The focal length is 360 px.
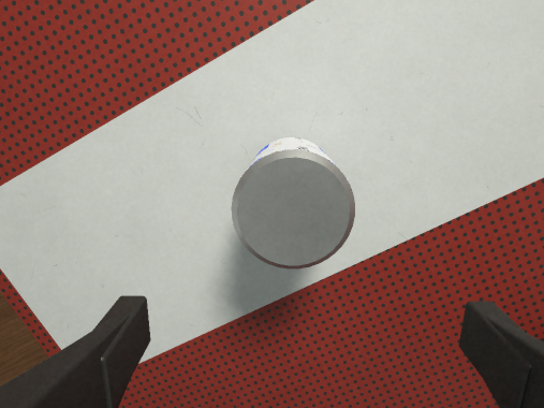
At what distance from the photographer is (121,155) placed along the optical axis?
0.318 m

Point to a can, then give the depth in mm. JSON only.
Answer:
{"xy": [293, 205], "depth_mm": 210}

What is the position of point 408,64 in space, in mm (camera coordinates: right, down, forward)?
(110, -112, 290)

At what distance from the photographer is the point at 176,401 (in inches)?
15.03

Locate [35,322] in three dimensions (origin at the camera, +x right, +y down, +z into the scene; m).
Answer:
(-0.240, 0.120, 0.365)

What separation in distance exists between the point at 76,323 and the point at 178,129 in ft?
0.737

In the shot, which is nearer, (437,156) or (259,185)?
(259,185)

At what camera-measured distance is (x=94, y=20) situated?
29.2cm

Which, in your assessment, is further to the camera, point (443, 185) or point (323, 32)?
point (443, 185)

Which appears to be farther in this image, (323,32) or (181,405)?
(181,405)

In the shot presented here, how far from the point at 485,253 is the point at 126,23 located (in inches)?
14.52

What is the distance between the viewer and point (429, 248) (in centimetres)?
32.8

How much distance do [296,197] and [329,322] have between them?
191 mm

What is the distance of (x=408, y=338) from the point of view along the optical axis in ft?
1.154

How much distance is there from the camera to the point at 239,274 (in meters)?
0.342

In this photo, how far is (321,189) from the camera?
0.678 feet

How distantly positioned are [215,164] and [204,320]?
0.156 metres

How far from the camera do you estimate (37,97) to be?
30.9 centimetres
